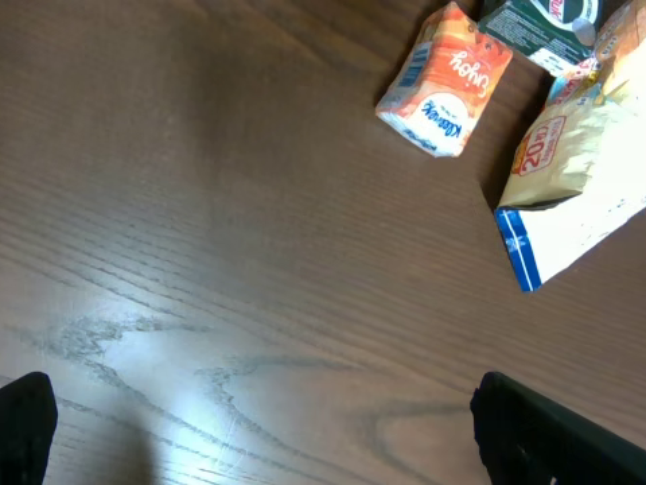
> Give me the width of the snack bag located at (432, 105), please.
Around 5.3 cm.
> From this vantage point, how far off is the snack bag located at (432, 105)?
Around 24.7 cm.
